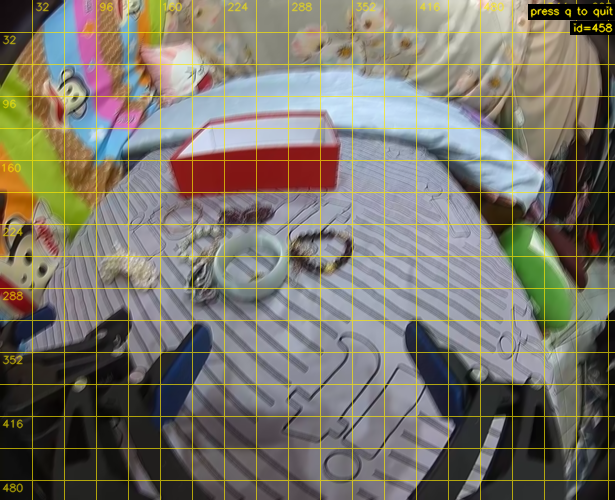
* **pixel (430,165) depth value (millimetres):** 385
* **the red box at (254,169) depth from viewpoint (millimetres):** 288
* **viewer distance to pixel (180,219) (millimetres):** 284
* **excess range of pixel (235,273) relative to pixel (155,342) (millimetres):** 54
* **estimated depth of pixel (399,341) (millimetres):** 181
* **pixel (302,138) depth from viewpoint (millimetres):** 425
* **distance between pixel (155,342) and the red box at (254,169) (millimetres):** 232
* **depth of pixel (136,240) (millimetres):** 258
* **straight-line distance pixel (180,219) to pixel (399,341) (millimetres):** 294
